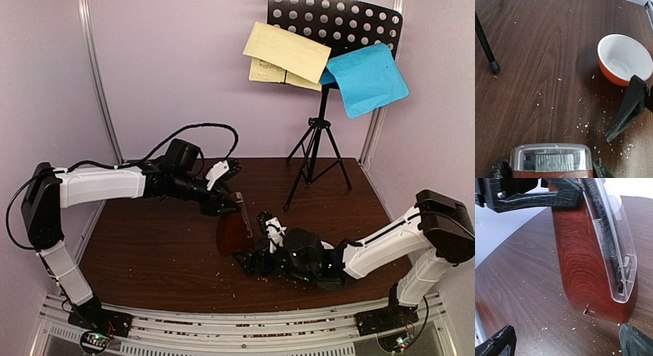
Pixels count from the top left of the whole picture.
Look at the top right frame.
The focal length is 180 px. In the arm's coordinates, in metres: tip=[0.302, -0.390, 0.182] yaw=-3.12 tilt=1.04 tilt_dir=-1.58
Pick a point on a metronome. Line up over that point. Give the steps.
Metronome: at (551, 172)
Where the gripper would land: (550, 171)
Gap right in the image: about -0.001 m
Gap up in the image: about -0.003 m
Image right, in the arm's axes = (cos(yaw), sin(yaw)) = (cos(-3.12), sin(-3.12)) = (-1.000, -0.022)
Image up, in the arm's axes = (-sin(yaw), cos(yaw)) = (0.022, -1.000)
Move = gap right * image right + gap up * image up = -0.001 * (-1.000, -0.022) + (-0.003) * (0.022, -1.000) = (0.001, 0.003) m
New position = tip + move = (0.302, -0.390) + (0.001, 0.003) = (0.303, -0.387) m
Distance to move = sqrt(0.001^2 + 0.003^2) = 0.003 m
Lined up before moving (within 0.02 m)? 0.003 < 0.02, so yes
